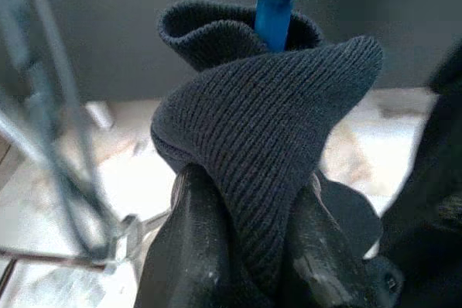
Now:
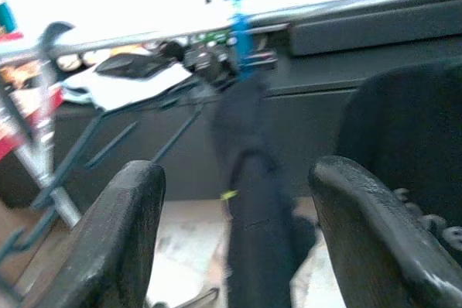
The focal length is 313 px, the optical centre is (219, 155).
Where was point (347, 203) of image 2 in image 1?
on the gripper
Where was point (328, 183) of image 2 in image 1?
on the gripper
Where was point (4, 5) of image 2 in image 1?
out of view
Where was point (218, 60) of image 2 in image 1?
out of view
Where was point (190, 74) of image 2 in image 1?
out of view
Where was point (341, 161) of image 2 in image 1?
on the gripper
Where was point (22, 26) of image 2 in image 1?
out of view
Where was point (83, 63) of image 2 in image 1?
out of view
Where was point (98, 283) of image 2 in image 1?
on the gripper
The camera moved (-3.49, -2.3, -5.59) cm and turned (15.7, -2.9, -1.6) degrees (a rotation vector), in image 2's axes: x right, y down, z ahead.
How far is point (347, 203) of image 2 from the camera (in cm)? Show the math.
Same point in image 1: it moves with the camera, so can't triangulate
Depth ≈ 7.6 cm
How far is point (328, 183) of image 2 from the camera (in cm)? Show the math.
Same point in image 1: it moves with the camera, so can't triangulate
Depth ≈ 8.7 cm
